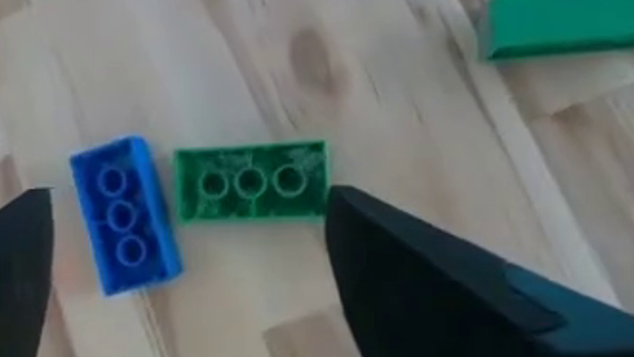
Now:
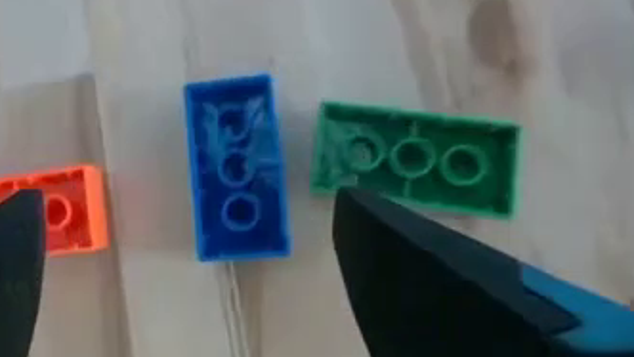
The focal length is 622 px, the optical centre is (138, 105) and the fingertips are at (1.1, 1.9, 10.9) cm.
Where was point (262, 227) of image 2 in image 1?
[148, 261]
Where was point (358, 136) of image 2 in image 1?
[208, 172]
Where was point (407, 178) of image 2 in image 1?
[250, 200]
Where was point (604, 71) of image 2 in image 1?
[399, 73]
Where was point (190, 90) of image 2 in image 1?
[73, 160]
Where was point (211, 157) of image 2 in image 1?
[104, 210]
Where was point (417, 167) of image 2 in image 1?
[256, 188]
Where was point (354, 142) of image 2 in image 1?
[206, 177]
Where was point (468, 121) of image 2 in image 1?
[285, 144]
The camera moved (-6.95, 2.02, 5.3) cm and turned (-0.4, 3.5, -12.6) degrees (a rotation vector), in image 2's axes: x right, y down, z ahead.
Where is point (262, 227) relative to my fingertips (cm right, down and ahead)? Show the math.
Same point in image 1: (148, 261)
Lens distortion: small
Without the rotation = (148, 261) rotated by (0.4, -3.5, 12.6) degrees = (76, 251)
Disparity in x = 76 − 262 = -186 px
Pixels from centre = 76 − 138 = -62 px
Depth = (focal length × move right − pixels from centre × move ahead) ÷ disparity = (622 × (-6.95) − (-62) × 5.3) ÷ (-186) = (-4322.9 − (-328.6)) ÷ (-186) = -3994.3 ÷ (-186) = 21.5 cm
Right of the camera = (x − centre x) × depth ÷ focal length = (262 − 138) × 21.5 ÷ 622 = 4.3 cm
Down from the camera = (y − centre y) × depth ÷ focal length = (227 − 105) × 21.5 ÷ 622 = 4.2 cm
Offset = (right, down, depth) − fingertips = (4.3, 4.2, 21.5) − (1.1, 1.9, 10.9) = (3.2, 2.3, 10.6) cm
Between the fingers? no
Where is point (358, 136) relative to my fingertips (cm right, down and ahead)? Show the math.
Same point in image 1: (208, 172)
Lens distortion: small
Without the rotation = (208, 172) rotated by (0.4, -3.5, 12.6) degrees = (154, 177)
Disparity in x = 154 − 358 = -204 px
Pixels from centre = 154 − 138 = 16 px
Depth = (focal length × move right − pixels from centre × move ahead) ÷ disparity = (622 × (-6.95) − 16 × 5.3) ÷ (-204) = (-4322.9 − 84.8) ÷ (-204) = -4407.7 ÷ (-204) = 21.6 cm
Right of the camera = (x − centre x) × depth ÷ focal length = (358 − 138) × 21.6 ÷ 622 = 7.6 cm
Down from the camera = (y − centre y) × depth ÷ focal length = (136 − 105) × 21.6 ÷ 622 = 1.1 cm
Offset = (right, down, depth) − fingertips = (7.6, 1.1, 21.6) − (1.1, 1.9, 10.9) = (6.5, -0.8, 10.7) cm
Between the fingers? no
